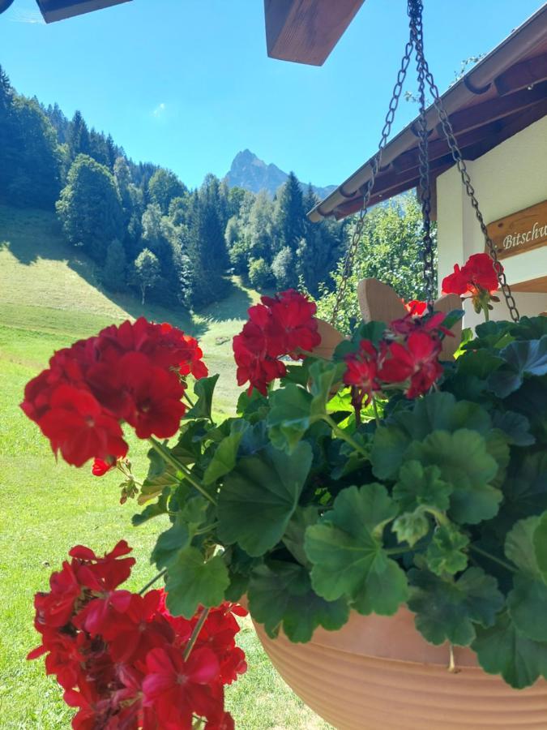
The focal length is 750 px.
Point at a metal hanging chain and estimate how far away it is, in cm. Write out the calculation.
Location: (369, 183)
Endpoints: (333, 324), (411, 37)
Size in the image = √((411 - 333)² + (324 - 37)²) = 297 px
True size ≈ 35.0 cm
Depth = focal length · true size / size in the image = 750 · 35.0 / 297 = 88.4 cm
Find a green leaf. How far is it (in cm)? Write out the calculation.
Location: (356, 551)
Endpoints: (347, 488), (366, 613)
Size in the image = √((366 - 347)² + (613 - 488)²) = 126 px
True size ≈ 7.5 cm
Depth = focal length · true size / size in the image = 750 · 7.5 / 126 = 44.6 cm
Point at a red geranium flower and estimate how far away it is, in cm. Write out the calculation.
Location: (81, 427)
Endpoints: (49, 402), (124, 455)
Size in the image = √((124 - 49)² + (455 - 402)²) = 92 px
True size ≈ 5.1 cm
Depth = focal length · true size / size in the image = 750 · 5.1 / 92 = 41.6 cm
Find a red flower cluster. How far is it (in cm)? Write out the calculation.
Location: (113, 390)
Endpoints: (39, 426), (198, 346)
Size in the image = √((198 - 39)² + (426 - 346)²) = 178 px
True size ≈ 10.4 cm
Depth = focal length · true size / size in the image = 750 · 10.4 / 178 = 43.8 cm
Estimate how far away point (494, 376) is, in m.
0.54
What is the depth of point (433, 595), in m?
0.45
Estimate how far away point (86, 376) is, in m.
0.43
